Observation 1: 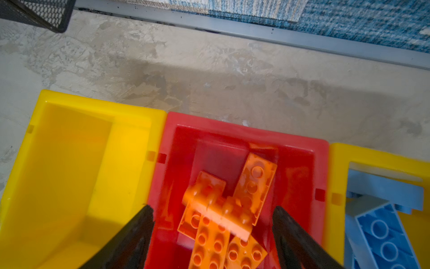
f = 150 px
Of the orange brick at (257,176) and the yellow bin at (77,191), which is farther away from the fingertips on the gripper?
yellow bin
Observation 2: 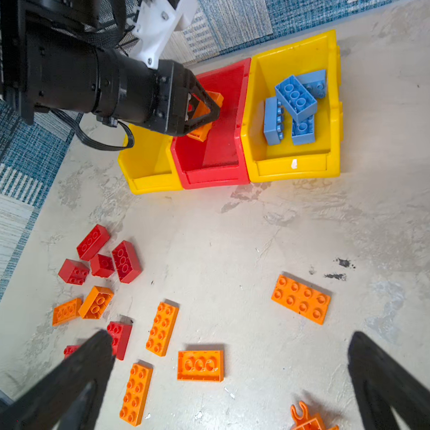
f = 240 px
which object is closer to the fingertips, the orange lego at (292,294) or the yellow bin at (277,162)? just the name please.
orange lego
